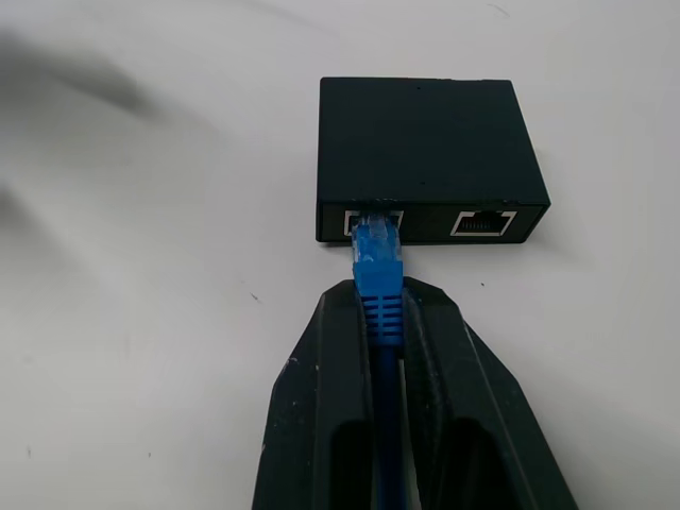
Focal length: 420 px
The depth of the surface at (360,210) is 98 mm.
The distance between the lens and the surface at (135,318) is 103 mm.
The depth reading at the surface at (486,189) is 99 mm.
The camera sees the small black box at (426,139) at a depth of 106 mm.
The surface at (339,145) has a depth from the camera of 106 mm.
